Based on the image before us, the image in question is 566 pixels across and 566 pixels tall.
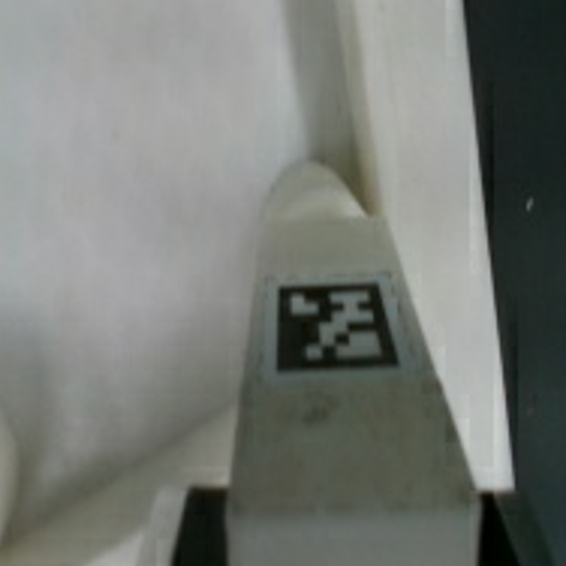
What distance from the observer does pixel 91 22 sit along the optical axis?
136 millimetres

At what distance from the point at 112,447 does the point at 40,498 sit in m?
0.025

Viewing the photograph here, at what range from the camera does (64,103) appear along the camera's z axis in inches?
5.48

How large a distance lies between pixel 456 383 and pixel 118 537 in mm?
110

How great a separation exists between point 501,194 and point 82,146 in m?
0.132

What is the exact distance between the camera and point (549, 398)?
0.170 meters

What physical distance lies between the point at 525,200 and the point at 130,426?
0.137 meters

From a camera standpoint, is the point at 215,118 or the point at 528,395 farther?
the point at 528,395

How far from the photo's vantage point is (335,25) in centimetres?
14.1

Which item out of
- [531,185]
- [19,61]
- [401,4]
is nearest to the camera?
[401,4]

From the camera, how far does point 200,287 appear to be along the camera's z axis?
151mm

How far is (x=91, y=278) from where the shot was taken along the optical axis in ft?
0.484

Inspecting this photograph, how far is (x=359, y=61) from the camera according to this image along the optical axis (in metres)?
0.119

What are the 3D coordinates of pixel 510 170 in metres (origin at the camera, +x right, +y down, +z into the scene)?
(0.076, -0.021, 0.155)

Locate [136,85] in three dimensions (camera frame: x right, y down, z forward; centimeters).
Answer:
(-4.2, -3.2, 14.0)

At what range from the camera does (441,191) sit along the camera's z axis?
0.124 m

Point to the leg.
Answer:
(332,344)

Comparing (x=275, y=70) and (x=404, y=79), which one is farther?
(x=275, y=70)
